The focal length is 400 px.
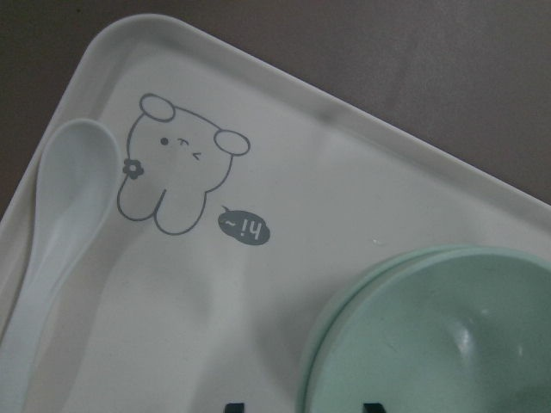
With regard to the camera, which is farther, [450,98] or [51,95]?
[450,98]

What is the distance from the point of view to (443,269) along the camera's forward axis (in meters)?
0.183

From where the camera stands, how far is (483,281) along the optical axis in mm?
184

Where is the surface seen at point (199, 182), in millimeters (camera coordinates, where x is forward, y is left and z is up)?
(206, 39, 13)

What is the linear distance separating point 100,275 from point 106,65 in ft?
0.339

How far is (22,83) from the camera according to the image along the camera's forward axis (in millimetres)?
196

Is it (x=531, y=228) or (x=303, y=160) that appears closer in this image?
(x=303, y=160)

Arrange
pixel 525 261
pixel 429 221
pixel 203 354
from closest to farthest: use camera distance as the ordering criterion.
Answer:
pixel 525 261
pixel 203 354
pixel 429 221

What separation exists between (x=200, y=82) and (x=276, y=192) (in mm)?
70

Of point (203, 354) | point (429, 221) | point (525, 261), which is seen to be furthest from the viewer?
point (429, 221)

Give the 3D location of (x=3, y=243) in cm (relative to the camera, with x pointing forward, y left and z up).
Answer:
(18.4, 12.5, -1.6)

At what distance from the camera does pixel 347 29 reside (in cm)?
22.4

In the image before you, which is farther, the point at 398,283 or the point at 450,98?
the point at 450,98

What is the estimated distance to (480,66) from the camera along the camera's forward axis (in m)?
0.236

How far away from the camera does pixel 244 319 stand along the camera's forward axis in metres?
0.209

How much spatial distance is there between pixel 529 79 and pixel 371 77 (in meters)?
0.101

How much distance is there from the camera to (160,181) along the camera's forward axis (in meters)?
0.203

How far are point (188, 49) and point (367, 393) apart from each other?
0.624ft

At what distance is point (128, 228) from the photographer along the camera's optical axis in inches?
7.88

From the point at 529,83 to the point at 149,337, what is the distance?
26.2cm

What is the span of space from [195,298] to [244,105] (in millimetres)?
104

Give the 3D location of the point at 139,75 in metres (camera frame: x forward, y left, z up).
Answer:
(0.203, 0.069, 0.068)

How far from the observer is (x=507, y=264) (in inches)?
7.08
